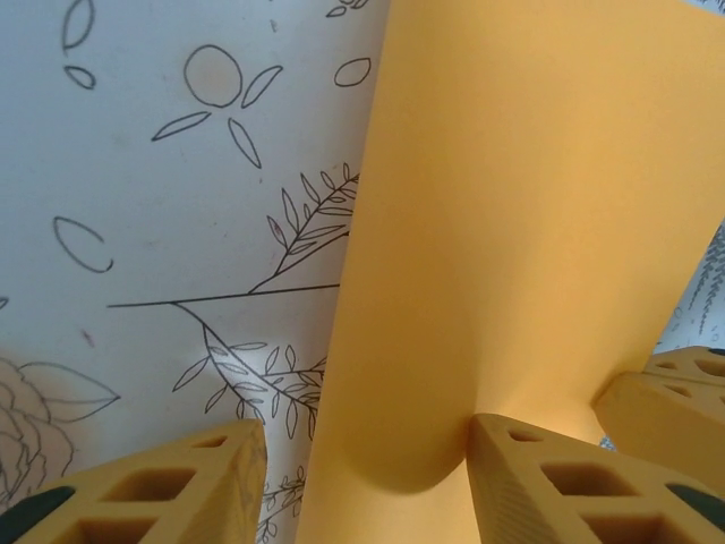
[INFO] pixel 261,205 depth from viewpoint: 0.08m
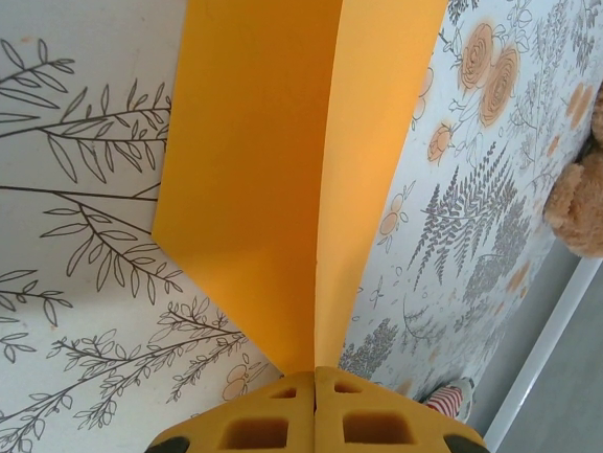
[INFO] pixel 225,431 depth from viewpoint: 0.07m
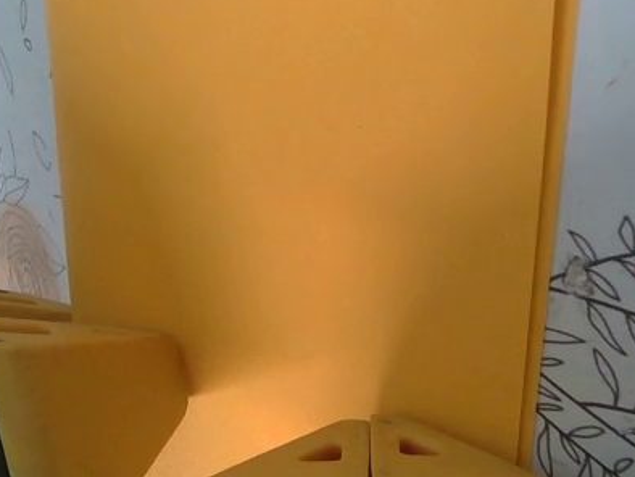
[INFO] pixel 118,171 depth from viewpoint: 0.12m
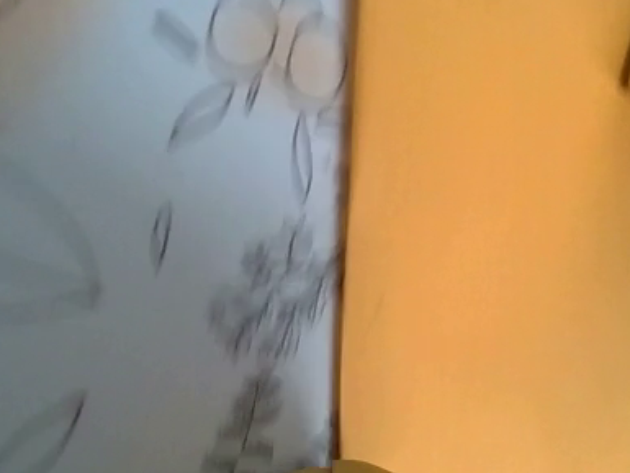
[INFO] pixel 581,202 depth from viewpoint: 0.13m
